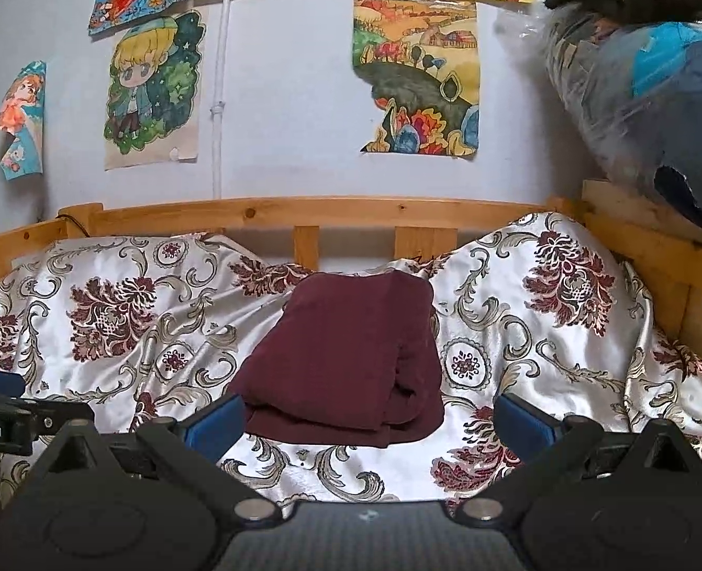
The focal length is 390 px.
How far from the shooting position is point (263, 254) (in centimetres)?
75.3

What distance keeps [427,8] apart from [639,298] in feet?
2.241

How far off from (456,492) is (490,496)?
0.888 ft

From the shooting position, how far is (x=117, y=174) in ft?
2.484

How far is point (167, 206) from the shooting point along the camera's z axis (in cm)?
71.4

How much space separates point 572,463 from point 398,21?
2.743 feet

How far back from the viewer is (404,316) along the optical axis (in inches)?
17.52

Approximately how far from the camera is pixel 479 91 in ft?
2.283

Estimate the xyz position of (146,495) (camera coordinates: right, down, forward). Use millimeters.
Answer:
(-36, 36, 53)

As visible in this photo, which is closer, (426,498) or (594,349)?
(426,498)

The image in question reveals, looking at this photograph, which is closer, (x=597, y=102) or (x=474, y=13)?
(x=597, y=102)

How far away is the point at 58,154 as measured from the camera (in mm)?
744

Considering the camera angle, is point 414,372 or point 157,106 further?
point 157,106

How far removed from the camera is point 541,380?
378 mm

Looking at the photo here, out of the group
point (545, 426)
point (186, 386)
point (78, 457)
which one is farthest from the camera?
point (186, 386)

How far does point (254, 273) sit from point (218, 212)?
0.494 ft

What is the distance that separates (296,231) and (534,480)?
2.253 ft

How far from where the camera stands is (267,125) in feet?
2.409

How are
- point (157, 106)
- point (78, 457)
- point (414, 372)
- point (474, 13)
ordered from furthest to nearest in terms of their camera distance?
point (157, 106) → point (474, 13) → point (414, 372) → point (78, 457)

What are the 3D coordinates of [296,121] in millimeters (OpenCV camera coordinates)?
(-113, -331, 730)

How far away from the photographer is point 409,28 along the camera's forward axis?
666 mm

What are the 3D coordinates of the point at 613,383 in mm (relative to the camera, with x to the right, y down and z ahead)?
(294, 107, 353)

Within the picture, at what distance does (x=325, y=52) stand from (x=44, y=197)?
2.607 ft
